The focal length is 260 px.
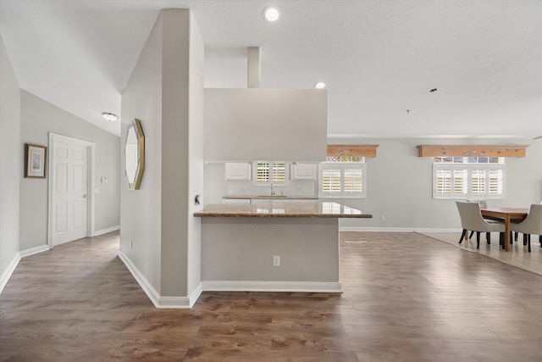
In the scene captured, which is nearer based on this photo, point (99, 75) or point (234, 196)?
point (99, 75)

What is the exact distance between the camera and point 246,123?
3.01 metres

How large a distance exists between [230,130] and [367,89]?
8.14 ft

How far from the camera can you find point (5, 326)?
2.08 metres

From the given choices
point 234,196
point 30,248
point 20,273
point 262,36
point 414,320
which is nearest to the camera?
point 414,320

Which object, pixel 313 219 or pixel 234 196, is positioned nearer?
pixel 313 219

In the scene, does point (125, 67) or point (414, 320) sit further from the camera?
point (125, 67)

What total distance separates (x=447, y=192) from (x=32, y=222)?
8.83 meters

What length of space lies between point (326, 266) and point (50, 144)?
509 centimetres

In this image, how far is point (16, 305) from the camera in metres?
2.43

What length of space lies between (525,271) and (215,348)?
13.7ft

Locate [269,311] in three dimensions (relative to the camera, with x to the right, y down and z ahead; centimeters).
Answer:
(-1, 120, 237)

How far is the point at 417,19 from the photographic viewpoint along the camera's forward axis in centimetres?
254

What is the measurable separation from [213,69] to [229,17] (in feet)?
3.48

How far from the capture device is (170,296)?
2430 millimetres

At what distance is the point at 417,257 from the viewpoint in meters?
4.20

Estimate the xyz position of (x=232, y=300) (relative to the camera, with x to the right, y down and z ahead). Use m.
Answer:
(-0.38, 1.19, 2.58)

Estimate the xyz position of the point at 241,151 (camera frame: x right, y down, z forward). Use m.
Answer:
(-0.34, -0.35, 3.02)

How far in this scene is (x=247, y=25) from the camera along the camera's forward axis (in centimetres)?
259

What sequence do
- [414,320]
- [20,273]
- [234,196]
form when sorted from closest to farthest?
1. [414,320]
2. [20,273]
3. [234,196]

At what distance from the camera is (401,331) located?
81.0 inches

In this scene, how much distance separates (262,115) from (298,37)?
91 cm

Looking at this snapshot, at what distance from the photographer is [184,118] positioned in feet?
7.96
